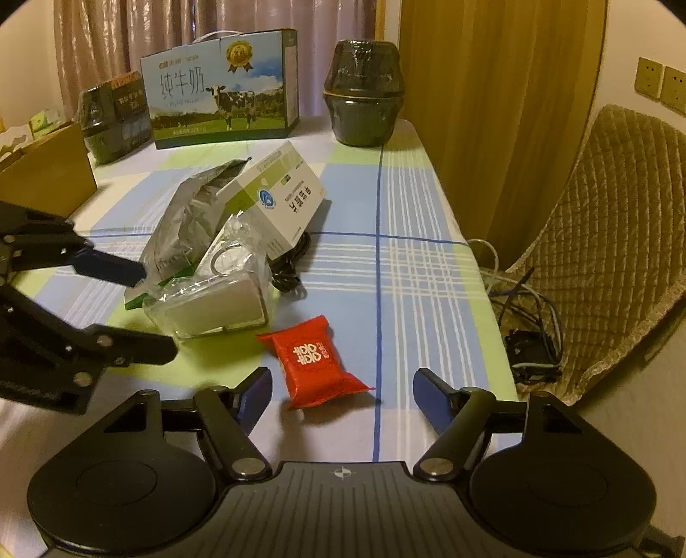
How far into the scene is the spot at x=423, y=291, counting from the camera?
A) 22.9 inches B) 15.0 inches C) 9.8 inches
C) 9.8 inches
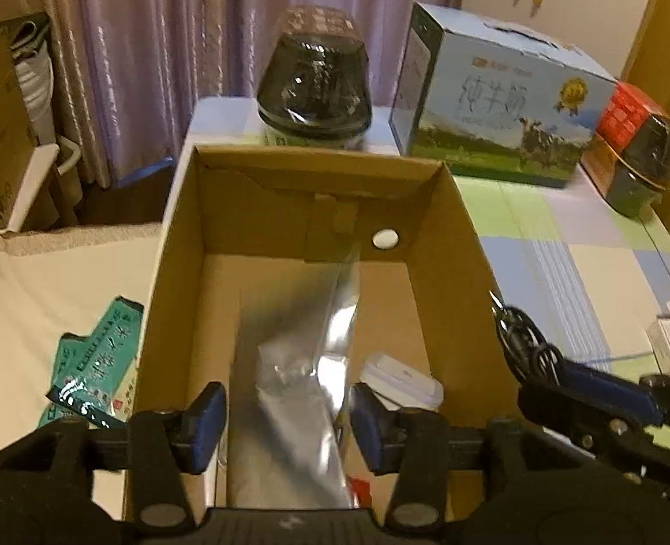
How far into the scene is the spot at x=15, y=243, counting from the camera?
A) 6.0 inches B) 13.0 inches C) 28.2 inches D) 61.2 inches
C) 28.2 inches
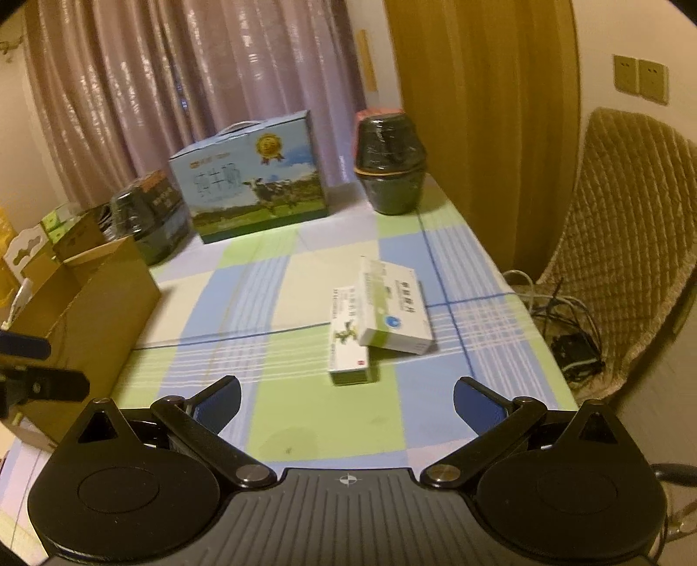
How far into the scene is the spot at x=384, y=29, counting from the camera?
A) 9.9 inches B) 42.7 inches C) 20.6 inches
C) 20.6 inches
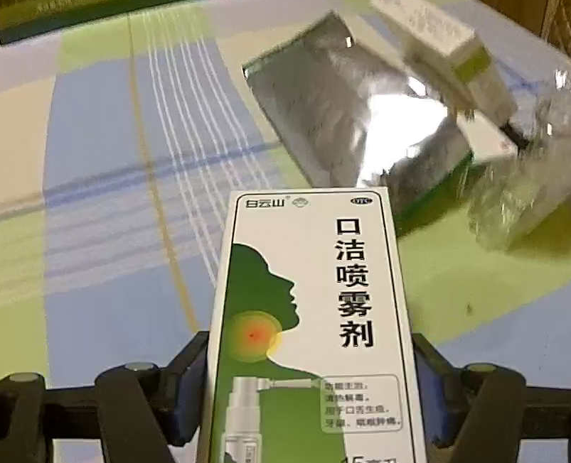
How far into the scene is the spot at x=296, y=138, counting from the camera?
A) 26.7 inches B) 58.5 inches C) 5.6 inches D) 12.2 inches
D) 12.2 inches
